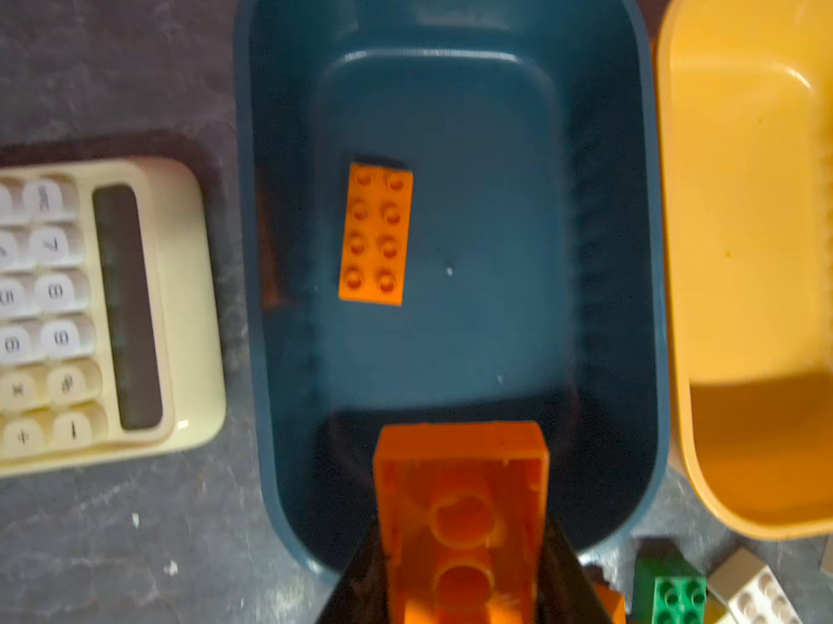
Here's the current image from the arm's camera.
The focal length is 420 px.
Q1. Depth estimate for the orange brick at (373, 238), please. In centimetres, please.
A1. The distance from the camera to the orange brick at (373, 238) is 20.8 cm.

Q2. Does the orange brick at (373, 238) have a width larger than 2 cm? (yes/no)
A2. yes

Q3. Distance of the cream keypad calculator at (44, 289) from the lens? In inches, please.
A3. The cream keypad calculator at (44, 289) sits 6.9 in from the camera.

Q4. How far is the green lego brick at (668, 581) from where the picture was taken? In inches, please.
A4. Measured from the camera, the green lego brick at (668, 581) is 9.0 in away.

